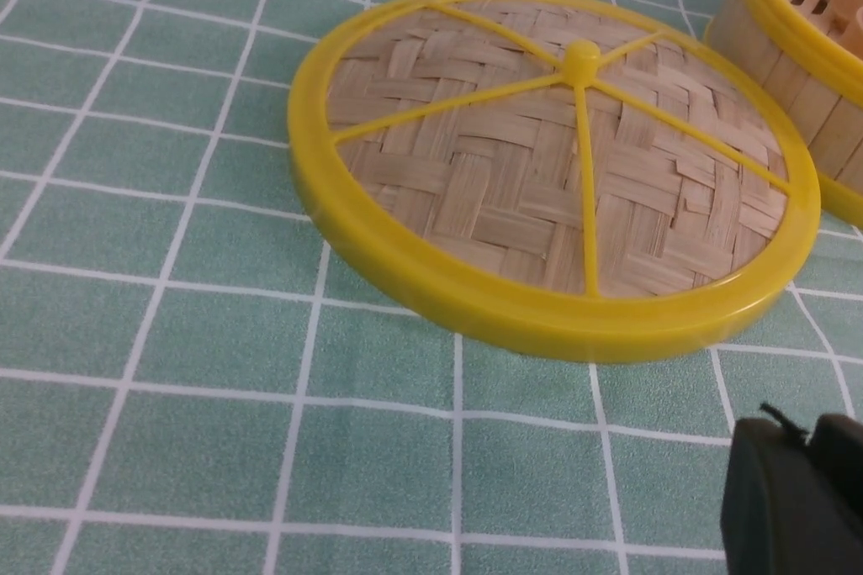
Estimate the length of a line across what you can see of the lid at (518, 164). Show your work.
Real size ≈ 20.5 cm
Edges: (289, 96), (809, 252)
Size in the image = √((809 − 289)² + (252 − 96)²) = 543 px
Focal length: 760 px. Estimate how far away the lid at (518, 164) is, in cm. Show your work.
Distance = focal length × real size / size in the image = 760 × 20.5 / 543 = 28.7 cm
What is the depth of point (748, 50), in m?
0.364
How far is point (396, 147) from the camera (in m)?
0.270
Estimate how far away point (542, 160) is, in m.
0.272
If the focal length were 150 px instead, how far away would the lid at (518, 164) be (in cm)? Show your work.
Distance = focal length × real size / size in the image = 150 × 20.5 / 543 = 5.7 cm
